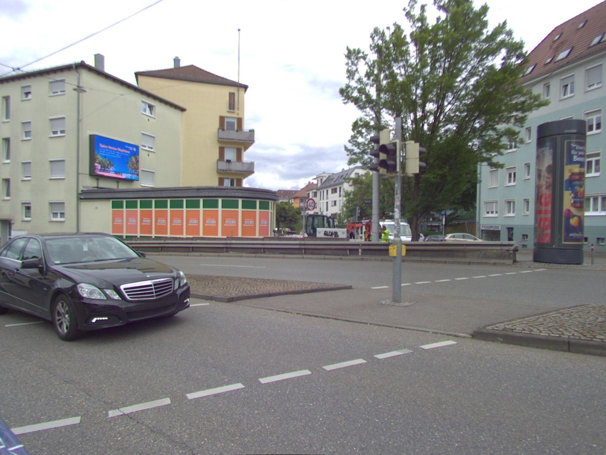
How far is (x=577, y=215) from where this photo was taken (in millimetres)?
13197

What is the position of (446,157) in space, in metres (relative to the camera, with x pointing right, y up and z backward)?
(5.62, 2.66, -15.17)

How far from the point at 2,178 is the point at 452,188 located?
103 feet

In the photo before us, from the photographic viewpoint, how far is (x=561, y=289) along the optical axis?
8903 mm

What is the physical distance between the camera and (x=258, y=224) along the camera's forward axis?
2256cm

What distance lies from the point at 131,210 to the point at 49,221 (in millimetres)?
7630

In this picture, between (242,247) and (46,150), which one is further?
(46,150)

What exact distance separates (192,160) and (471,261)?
1099 inches

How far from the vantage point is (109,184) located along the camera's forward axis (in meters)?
27.1

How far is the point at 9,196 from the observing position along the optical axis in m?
27.8

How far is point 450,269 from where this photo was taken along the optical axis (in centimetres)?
1254

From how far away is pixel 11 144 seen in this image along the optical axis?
27377mm

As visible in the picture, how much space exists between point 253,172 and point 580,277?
29.3m

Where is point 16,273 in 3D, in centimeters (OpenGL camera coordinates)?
(-466, -72, -593)

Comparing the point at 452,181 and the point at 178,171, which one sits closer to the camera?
the point at 452,181

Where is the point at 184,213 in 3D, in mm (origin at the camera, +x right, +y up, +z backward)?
(-7069, 788, -22157)

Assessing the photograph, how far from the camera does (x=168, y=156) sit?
3316 cm

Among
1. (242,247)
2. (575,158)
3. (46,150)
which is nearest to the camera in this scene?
(575,158)

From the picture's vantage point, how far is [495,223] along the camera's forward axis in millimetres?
39748

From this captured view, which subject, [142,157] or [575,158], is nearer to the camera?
[575,158]

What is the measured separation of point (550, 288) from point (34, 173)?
3118 cm

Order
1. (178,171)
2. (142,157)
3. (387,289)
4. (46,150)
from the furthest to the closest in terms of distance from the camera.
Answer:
(178,171)
(142,157)
(46,150)
(387,289)

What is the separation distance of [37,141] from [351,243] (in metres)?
24.6
